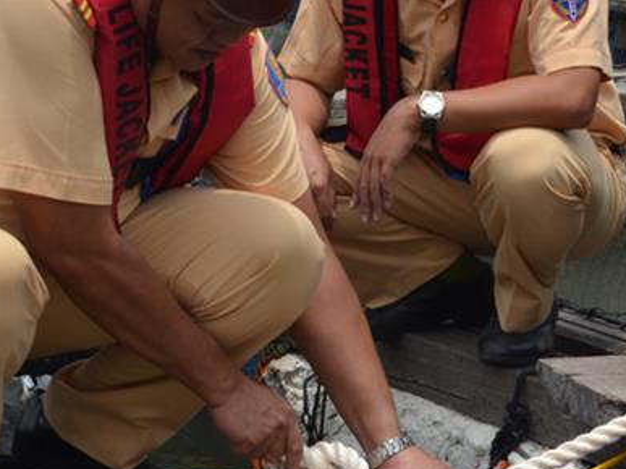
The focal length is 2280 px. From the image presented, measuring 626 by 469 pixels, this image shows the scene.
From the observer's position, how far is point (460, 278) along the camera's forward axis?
445 centimetres

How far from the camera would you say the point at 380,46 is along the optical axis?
4254 millimetres

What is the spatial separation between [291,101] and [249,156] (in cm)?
87

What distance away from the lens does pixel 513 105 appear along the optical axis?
13.1ft

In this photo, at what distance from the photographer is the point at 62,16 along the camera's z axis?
2956 millimetres

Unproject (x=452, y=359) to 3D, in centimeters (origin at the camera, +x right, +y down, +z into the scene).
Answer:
(26, 23, 429)

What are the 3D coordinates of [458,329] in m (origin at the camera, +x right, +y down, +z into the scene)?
(0.28, 0.18, 4.46)

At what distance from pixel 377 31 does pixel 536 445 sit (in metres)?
0.83

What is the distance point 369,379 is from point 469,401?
92cm

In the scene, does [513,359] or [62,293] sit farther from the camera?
[513,359]

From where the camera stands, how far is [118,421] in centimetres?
341

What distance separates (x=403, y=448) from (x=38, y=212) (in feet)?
2.28

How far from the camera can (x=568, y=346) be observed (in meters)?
4.38

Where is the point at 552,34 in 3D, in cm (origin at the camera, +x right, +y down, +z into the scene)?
(43, -36, 408)

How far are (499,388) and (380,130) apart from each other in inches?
20.4

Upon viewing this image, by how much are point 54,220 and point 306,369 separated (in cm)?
184

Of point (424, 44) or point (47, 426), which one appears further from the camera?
point (424, 44)

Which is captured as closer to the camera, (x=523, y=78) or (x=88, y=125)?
(x=88, y=125)

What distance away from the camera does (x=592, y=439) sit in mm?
3426

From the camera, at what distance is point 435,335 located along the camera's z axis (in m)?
4.40

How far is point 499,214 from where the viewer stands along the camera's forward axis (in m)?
3.99
